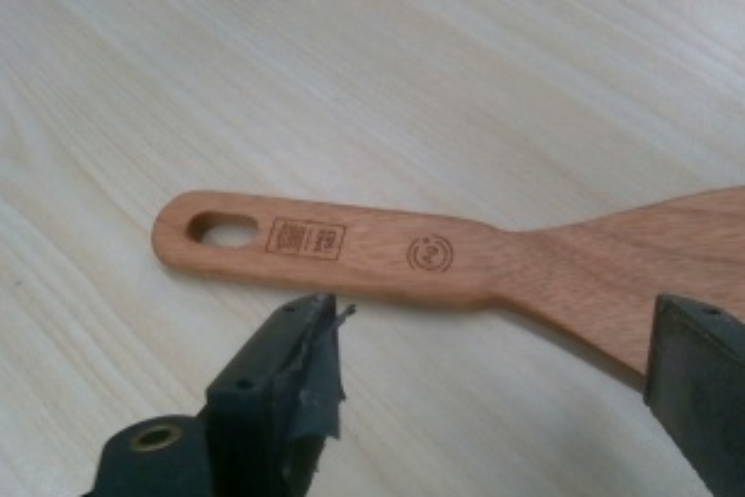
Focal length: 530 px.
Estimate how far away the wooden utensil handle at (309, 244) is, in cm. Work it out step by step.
Actual size ≈ 9.5 cm
Opposite edges: (157, 225), (497, 268)
Apparent size = √((497 - 157)² + (268 - 225)²) = 343 px
Distance = focal length · actual size / apparent size = 530 · 9.5 / 343 = 14.7 cm
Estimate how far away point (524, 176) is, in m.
0.154
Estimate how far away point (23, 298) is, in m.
0.148
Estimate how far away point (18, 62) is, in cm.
18.3
